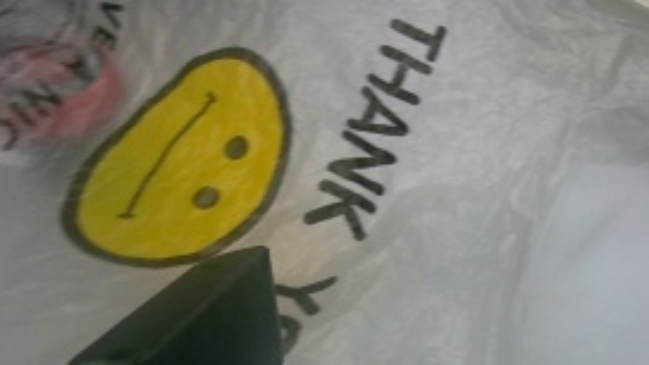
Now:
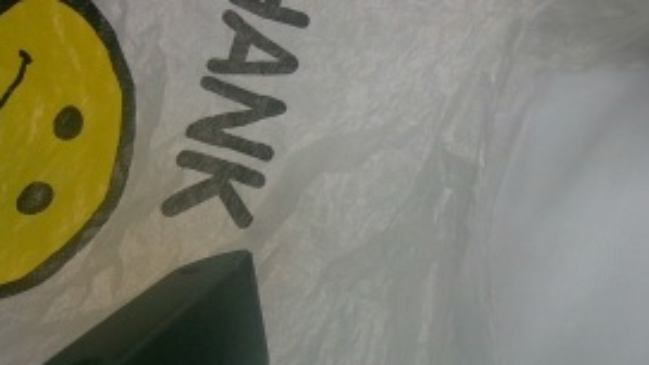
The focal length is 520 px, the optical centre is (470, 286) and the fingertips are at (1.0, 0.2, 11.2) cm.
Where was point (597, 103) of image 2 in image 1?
[615, 188]
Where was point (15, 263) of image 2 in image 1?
[190, 242]
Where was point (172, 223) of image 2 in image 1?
[309, 229]
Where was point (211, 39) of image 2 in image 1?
[351, 104]
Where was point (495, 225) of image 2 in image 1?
[531, 269]
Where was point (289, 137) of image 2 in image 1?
[397, 181]
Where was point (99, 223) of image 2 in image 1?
[253, 221]
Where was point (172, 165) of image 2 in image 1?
[314, 189]
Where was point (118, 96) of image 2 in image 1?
[278, 134]
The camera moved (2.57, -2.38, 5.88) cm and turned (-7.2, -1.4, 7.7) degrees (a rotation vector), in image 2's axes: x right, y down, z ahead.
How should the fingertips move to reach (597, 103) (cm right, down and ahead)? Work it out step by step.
Match in image 1: (615, 188)
Lens distortion: small
Corrected for the turn = (615, 188) rotated by (7.2, 1.4, -7.7) degrees = (615, 97)
Disparity in x = 615 - 597 = 18 px
Pixels from centre = 615 - 470 = 145 px
Depth = (focal length * move right - pixels from centre * move ahead) / disparity = (520 * 2.57 - 145 * 5.88) / 18 = (1336.4 - 852.6) / 18 = 483.8 / 18 = 26.9 cm
Right of the camera = (x - centre x) * depth / focal length = (597 - 470) * 26.9 / 520 = 6.6 cm
Down from the camera = (y - centre y) * depth / focal length = (103 - 286) * 26.9 / 520 = -9.5 cm
Offset = (right, down, depth) - fingertips = (6.6, -9.5, 26.9) - (1.0, 0.2, 11.2) = (5.6, -9.7, 15.7) cm
Between the fingers? no
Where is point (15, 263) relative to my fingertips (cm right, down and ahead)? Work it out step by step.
Match in image 1: (190, 242)
Lens distortion: small
Corrected for the turn = (190, 242) rotated by (7.2, 1.4, -7.7) degrees = (195, 214)
Disparity in x = 195 - 15 = 180 px
Pixels from centre = 195 - 470 = -275 px
Depth = (focal length * move right - pixels from centre * move ahead) / disparity = (520 * 2.57 - (-275) * 5.88) / 180 = (1336.4 - (-1617)) / 180 = 2953.4 / 180 = 16.4 cm
Right of the camera ~ -14.5 cm
Down from the camera ~ -0.7 cm
Offset = (right, down, depth) - fingertips = (-14.5, -0.7, 16.4) - (1.0, 0.2, 11.2) = (-15.5, -0.9, 5.2) cm
Between the fingers? no
